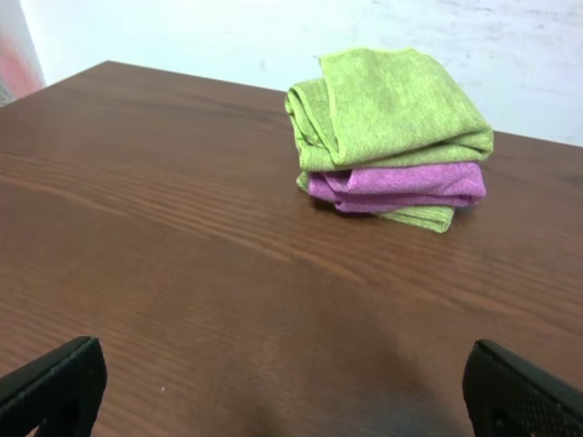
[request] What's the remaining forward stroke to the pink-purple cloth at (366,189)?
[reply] I'd say 23.0 cm.
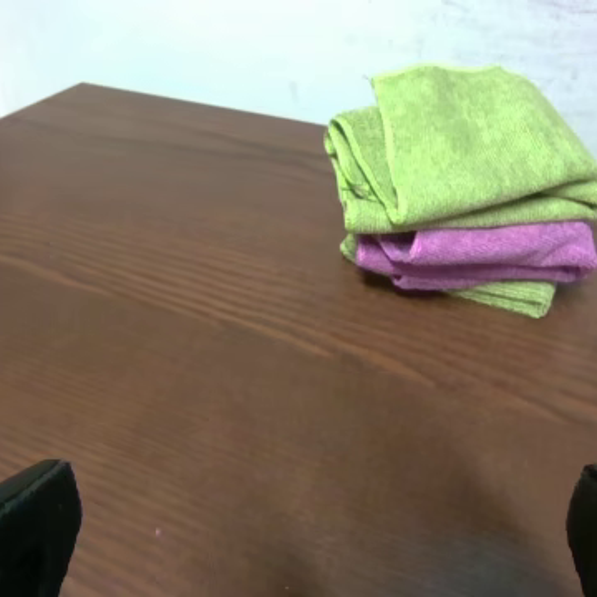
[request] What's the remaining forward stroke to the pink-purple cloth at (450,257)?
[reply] I'd say 23.1 cm.
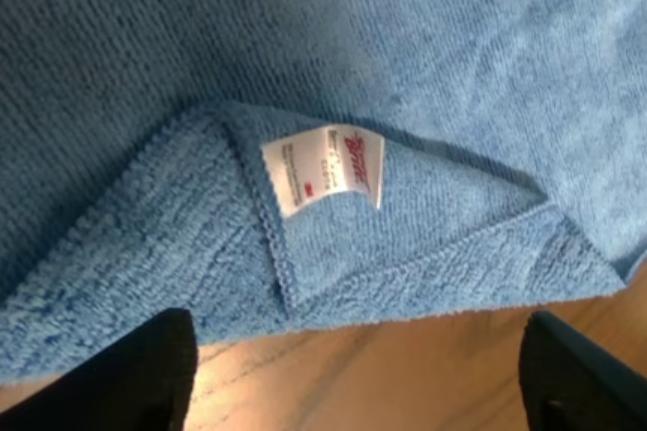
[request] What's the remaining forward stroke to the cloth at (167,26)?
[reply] I'd say 5.0 cm.
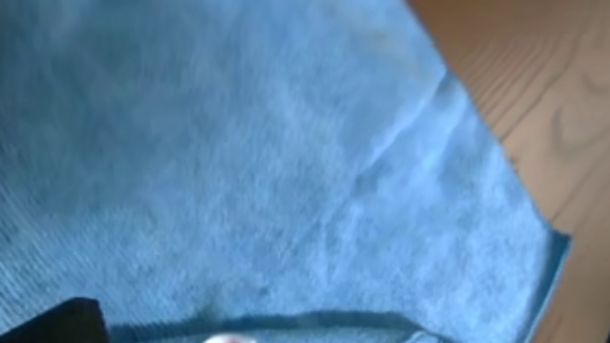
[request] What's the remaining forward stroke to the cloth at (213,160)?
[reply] I'd say 11.8 cm.
